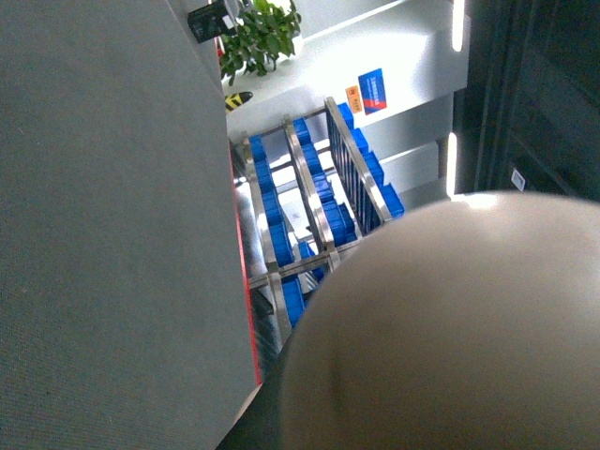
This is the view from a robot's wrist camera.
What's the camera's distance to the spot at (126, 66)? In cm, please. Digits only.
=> 61.9
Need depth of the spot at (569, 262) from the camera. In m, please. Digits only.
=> 0.069
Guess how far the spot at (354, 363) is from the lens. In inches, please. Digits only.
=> 2.9
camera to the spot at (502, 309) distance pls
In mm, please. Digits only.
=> 67
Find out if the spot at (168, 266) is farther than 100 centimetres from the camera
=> nope
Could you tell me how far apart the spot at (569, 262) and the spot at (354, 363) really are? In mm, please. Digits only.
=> 45
